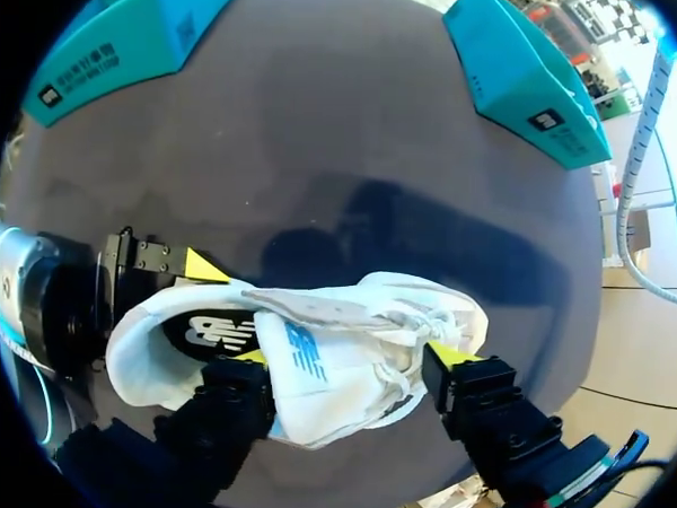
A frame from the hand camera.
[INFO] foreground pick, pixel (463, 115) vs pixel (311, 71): Pixel (311, 71).
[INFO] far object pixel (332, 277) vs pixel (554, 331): Pixel (554, 331).
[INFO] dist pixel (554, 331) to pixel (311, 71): 57.7 centimetres.
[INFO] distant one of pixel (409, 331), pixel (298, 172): Pixel (298, 172).
